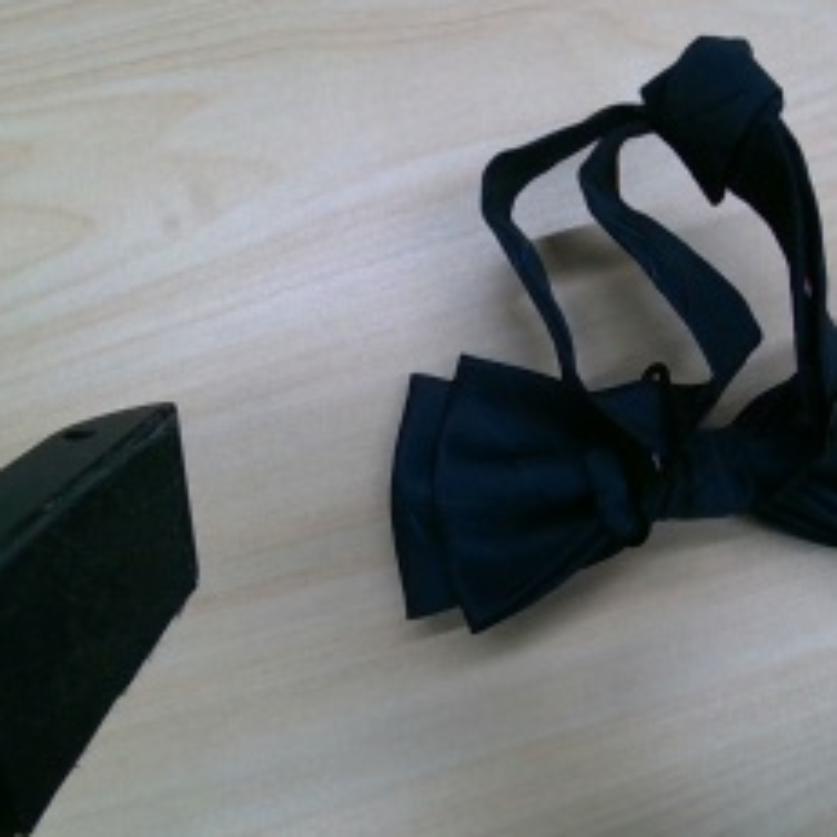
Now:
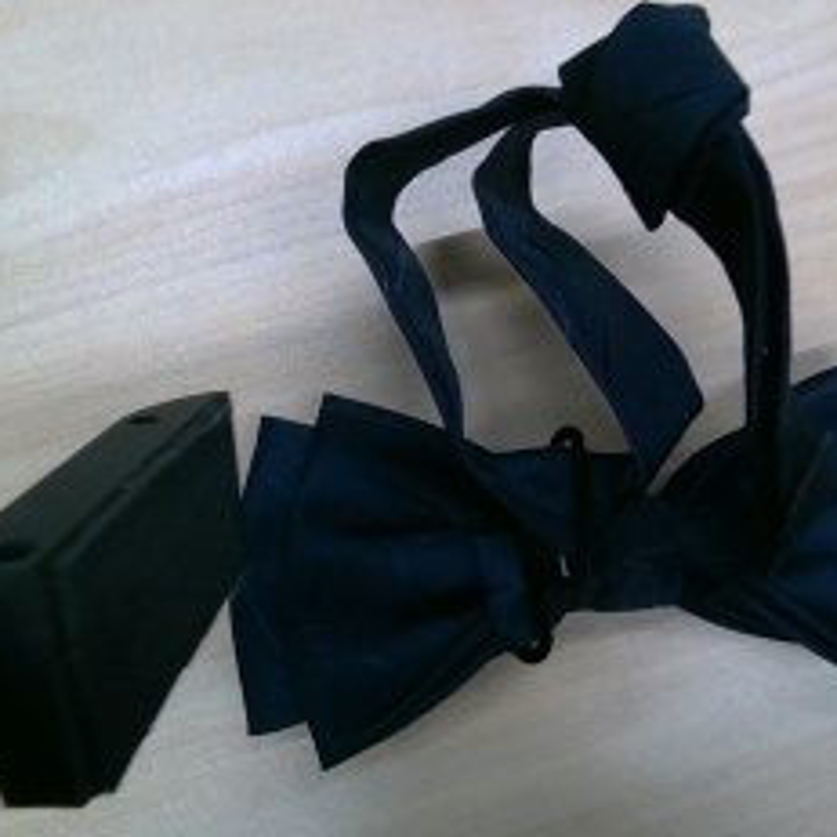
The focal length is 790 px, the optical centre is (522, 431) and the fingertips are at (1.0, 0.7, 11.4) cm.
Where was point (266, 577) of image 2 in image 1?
[419, 493]
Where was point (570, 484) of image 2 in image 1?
[659, 407]
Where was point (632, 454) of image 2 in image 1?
[708, 385]
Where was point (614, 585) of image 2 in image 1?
[697, 488]
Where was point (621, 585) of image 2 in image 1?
[703, 488]
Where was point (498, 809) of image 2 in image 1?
[611, 691]
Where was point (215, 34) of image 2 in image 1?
[368, 92]
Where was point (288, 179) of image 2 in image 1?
[425, 196]
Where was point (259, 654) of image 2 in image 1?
[416, 554]
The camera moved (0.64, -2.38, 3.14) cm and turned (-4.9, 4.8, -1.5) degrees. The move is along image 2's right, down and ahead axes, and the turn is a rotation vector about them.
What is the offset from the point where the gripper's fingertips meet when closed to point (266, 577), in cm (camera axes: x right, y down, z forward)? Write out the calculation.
In image 1: (419, 493)
Lens distortion: small
With the camera's turn undone = (419, 493) rotated by (4.9, -4.8, 1.5) degrees = (350, 422)
Shift in y = 422 - 577 = -155 px
Pixels from centre = 422 - 431 = -9 px
Depth = (focal length × move down - pixels from centre × move ahead) / shift = (790 × (-2.38) - (-9) × 3.14) / (-155) = (-1880.2 - (-28.26)) / (-155) = -1851.94 / (-155) = 11.9 cm
Right of the camera = (x - centre x) × depth / focal length = (266 - 522) × 11.9 / 790 = -3.9 cm
Down from the camera = (y - centre y) × depth / focal length = (577 - 431) × 11.9 / 790 = 2.2 cm
From the fingertips = (right, down, depth) - fingertips = (-3.9, 2.2, 11.9) - (1.0, 0.7, 11.4) = (-4.9, 1.5, 0.5) cm
Is that point where the fingertips would close? maybe
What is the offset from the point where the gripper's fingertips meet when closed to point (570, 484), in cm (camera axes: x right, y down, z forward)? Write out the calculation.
In image 1: (659, 407)
Lens distortion: small
With the camera's turn undone = (659, 407) rotated by (4.9, -4.8, 1.5) degrees = (594, 342)
Shift in y = 342 - 484 = -142 px
Pixels from centre = 342 - 431 = -89 px
Depth = (focal length × move down - pixels from centre × move ahead) / shift = (790 × (-2.38) - (-89) × 3.14) / (-142) = (-1880.2 - (-279.46)) / (-142) = -1600.74 / (-142) = 11.3 cm
Right of the camera = (x - centre x) × depth / focal length = (570 - 522) × 11.3 / 790 = 0.7 cm
Down from the camera = (y - centre y) × depth / focal length = (484 - 431) × 11.3 / 790 = 0.8 cm
From the fingertips = (right, down, depth) - fingertips = (0.7, 0.8, 11.3) - (1.0, 0.7, 11.4) = (-0.3, 0.1, -0.1) cm
Is that point where the fingertips would close? yes
